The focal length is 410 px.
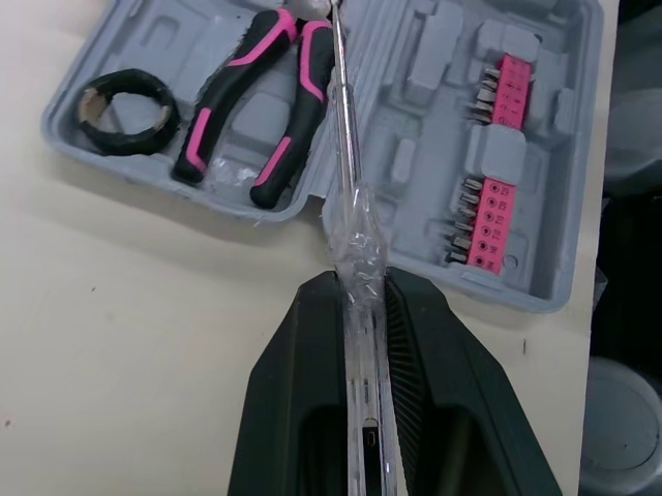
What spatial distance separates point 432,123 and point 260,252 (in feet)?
0.364

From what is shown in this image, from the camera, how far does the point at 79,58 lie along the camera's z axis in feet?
0.608

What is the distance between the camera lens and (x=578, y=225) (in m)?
0.193

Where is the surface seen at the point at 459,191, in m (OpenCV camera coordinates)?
(0.064, -0.030, 0.201)

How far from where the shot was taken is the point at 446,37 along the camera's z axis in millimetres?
218

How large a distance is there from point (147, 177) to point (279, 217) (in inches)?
2.39

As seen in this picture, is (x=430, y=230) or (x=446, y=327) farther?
(x=430, y=230)

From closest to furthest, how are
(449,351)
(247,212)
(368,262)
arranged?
(449,351), (368,262), (247,212)

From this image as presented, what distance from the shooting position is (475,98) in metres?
0.216

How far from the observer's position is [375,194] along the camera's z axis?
7.64 inches

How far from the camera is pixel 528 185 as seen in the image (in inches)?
8.19

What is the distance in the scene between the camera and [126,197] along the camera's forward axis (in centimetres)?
19.3

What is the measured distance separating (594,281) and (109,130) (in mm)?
252

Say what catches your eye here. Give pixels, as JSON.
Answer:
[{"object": "clear-handled screwdriver", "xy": [347, 145]}]

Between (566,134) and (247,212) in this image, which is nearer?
(247,212)

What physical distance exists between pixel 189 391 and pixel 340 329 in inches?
5.15

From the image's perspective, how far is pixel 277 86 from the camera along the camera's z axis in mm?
203

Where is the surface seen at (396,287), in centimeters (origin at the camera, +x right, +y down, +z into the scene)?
(1.3, 0.7, 8.1)
